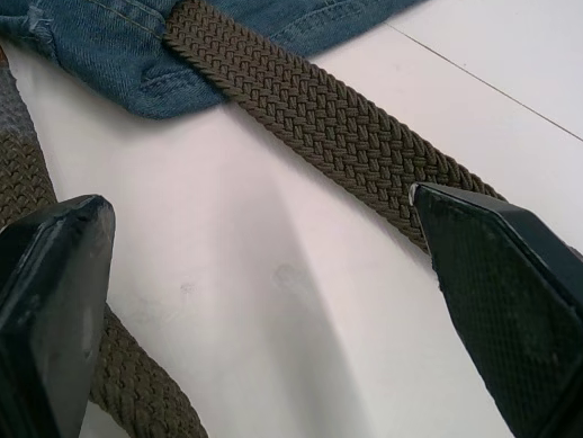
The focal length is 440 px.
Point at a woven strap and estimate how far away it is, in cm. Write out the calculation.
Position in the image: (340, 133)
Opposite edges: (300, 155), (350, 88)
Span in pixels = √((350 - 300)² + (155 - 88)²) = 84 px
True span ≈ 3.4 cm
Distance from the camera = focal length × true span / span in pixels = 440 × 3.4 / 84 = 17.8 cm
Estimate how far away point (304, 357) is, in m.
0.139
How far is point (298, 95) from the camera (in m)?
0.179
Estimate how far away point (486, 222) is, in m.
0.072
